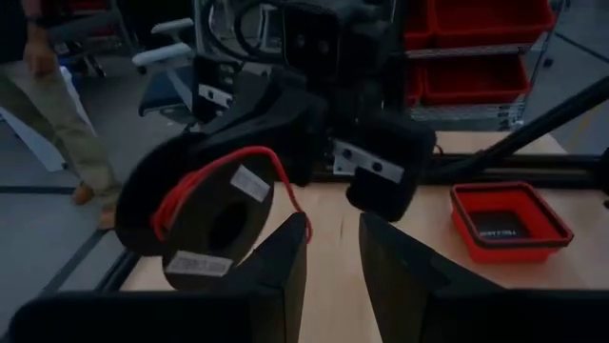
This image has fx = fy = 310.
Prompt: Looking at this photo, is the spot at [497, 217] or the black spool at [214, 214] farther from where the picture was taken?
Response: the spot at [497, 217]

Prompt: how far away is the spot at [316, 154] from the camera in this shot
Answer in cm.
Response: 19.1 centimetres

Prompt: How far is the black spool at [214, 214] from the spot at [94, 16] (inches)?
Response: 150.5 inches

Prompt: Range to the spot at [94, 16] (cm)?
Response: 297.7 centimetres

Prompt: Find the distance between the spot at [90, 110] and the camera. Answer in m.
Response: 2.882 metres

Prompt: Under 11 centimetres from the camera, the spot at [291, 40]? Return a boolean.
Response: false

